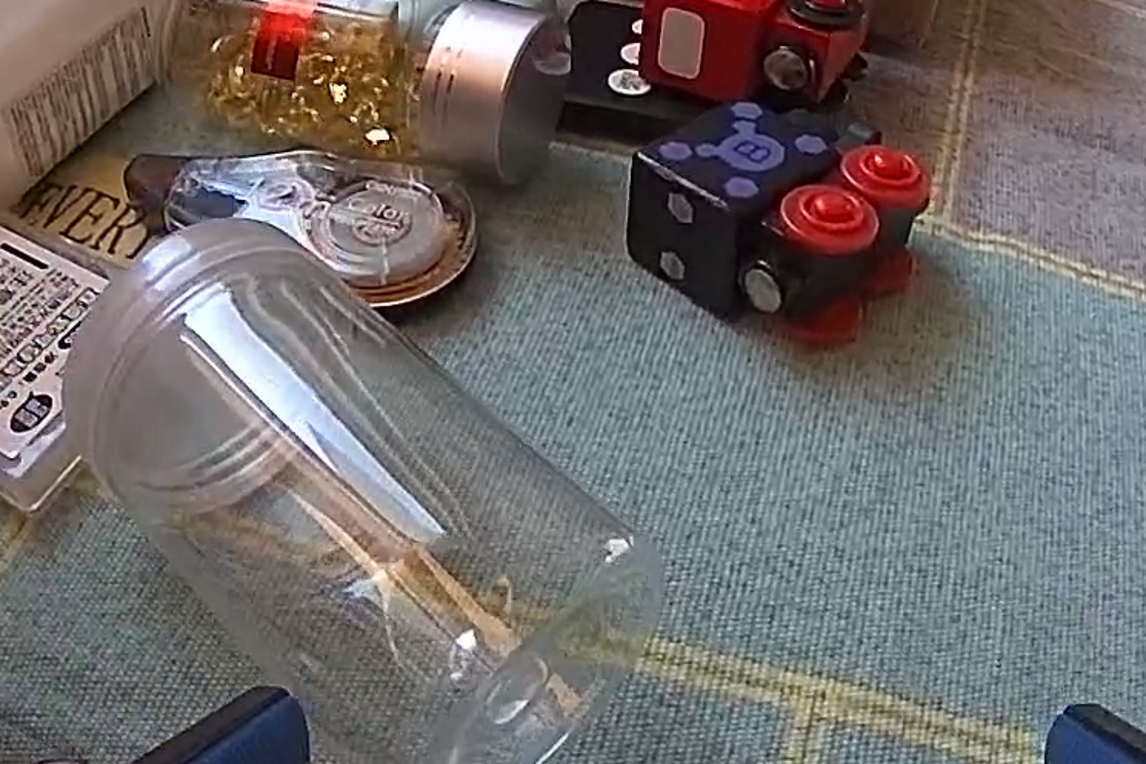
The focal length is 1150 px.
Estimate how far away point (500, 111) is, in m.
0.227
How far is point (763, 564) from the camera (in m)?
0.201
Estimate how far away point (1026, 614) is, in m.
0.199
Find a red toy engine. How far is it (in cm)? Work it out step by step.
Location: (739, 22)
Opposite edges: (641, 13), (867, 32)
Size in the image = √((867 - 641)² + (32 - 13)²) = 227 px
Actual size ≈ 5.3 cm
Distance from the camera = focal length × actual size / size in the image = 1150 × 5.3 / 227 = 26.9 cm
